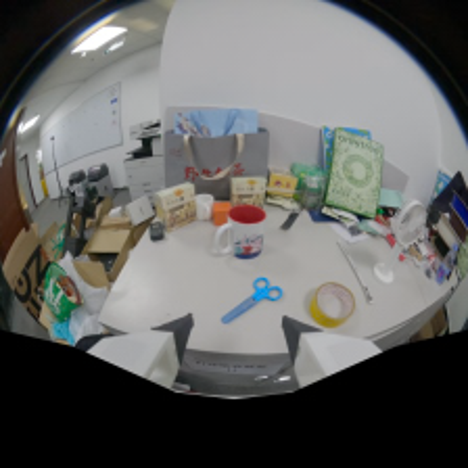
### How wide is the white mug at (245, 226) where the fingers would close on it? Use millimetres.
89 millimeters.

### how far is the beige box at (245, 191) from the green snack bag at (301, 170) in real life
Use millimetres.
236 millimeters.

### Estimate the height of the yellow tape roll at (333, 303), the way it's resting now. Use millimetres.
33 millimeters.

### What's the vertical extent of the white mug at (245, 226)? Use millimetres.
91 millimeters.

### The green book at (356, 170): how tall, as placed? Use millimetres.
271 millimeters.

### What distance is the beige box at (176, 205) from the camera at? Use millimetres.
457 millimeters.

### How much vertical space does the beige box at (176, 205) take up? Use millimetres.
113 millimeters.

